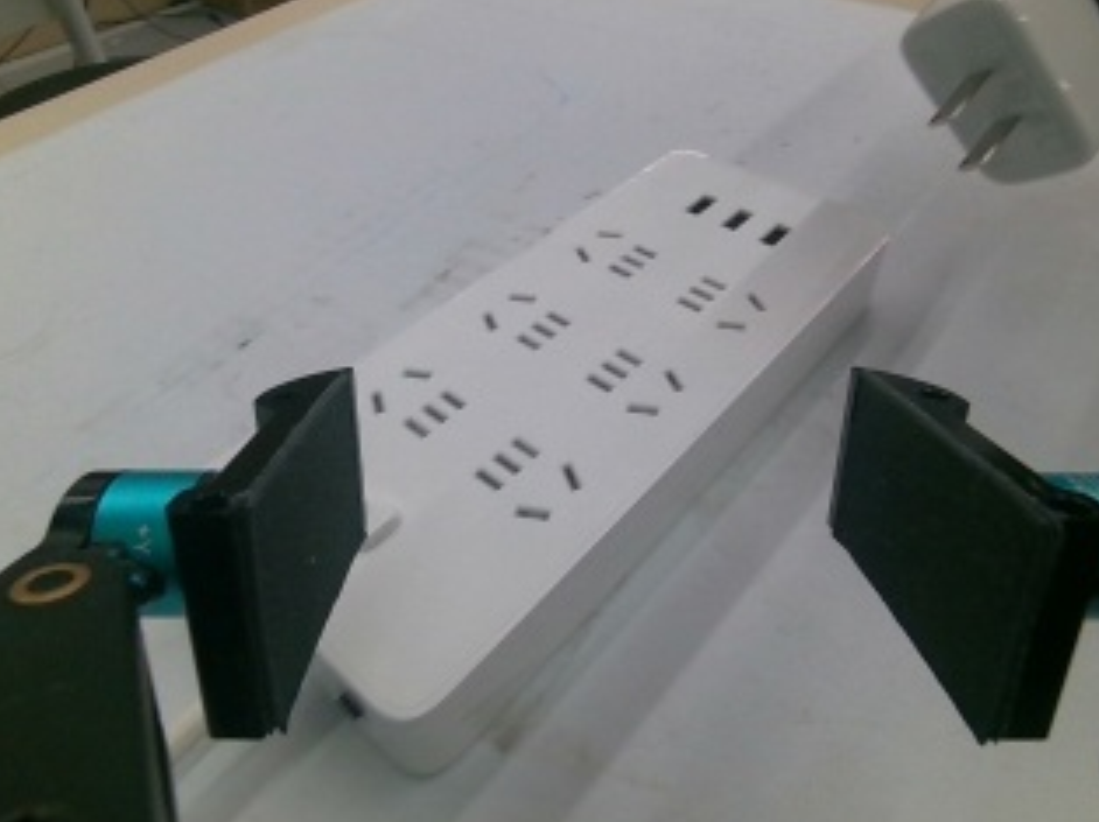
Question: Is a rightward move in the image the correct choice for getting from the white plug adapter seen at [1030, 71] to the white power strip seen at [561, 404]?
Answer: no

Question: Reading the scene right to left like a line of text, which comes first, the white power strip or the white plug adapter?
Answer: the white plug adapter

Question: If a banner gradually covered the image from the bottom up, which of the white plug adapter or the white power strip would be hidden first?
Answer: the white power strip

Question: Rejecting the object shown higher in the frame, which of the white power strip or the white plug adapter would be chosen?
Answer: the white power strip

